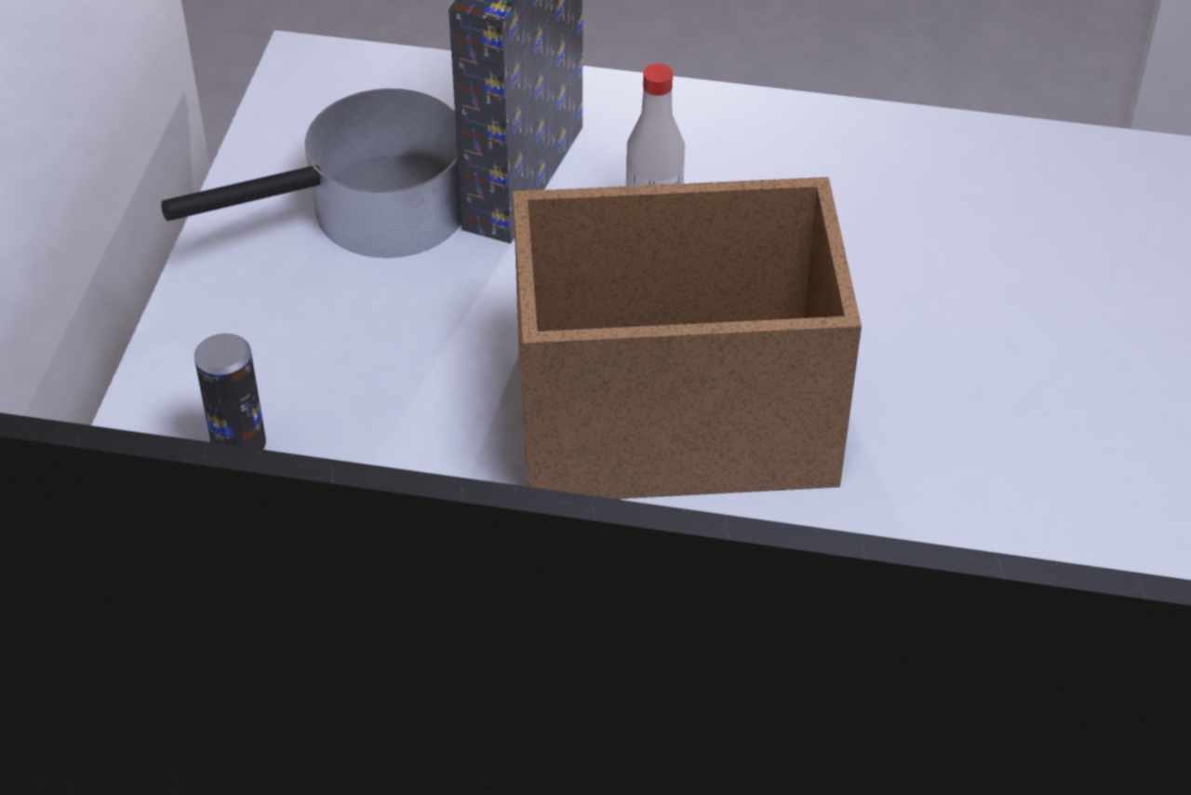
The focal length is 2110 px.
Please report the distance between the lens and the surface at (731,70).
3.77 metres
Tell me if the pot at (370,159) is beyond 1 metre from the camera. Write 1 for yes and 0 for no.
1
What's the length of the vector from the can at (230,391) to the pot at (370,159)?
0.47 metres
